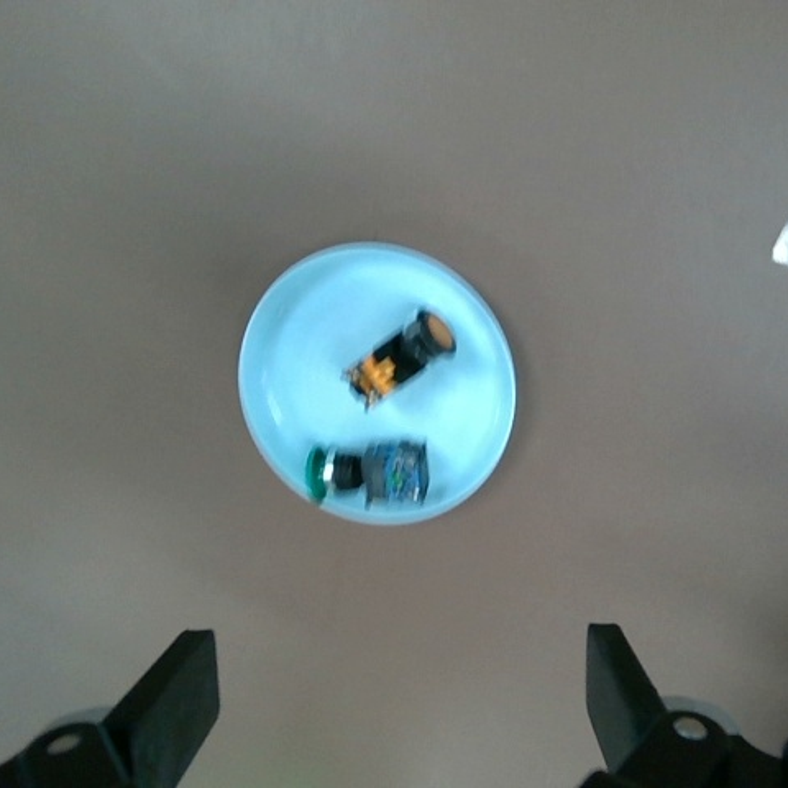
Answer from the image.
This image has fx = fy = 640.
Determine how far the end effector tips are from the light blue plate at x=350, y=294. I need it in centimeters. No need to be exact. Reply in plain English.
=> I estimate 29 cm.
